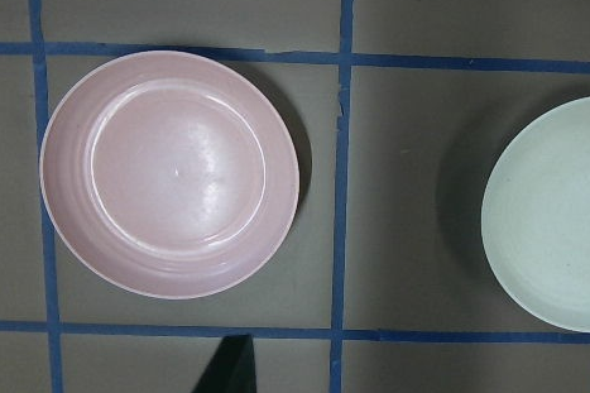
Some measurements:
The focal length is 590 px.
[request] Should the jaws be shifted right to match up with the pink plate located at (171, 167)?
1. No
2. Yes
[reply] 1. No
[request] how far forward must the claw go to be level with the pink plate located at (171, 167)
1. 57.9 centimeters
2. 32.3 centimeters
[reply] 2. 32.3 centimeters
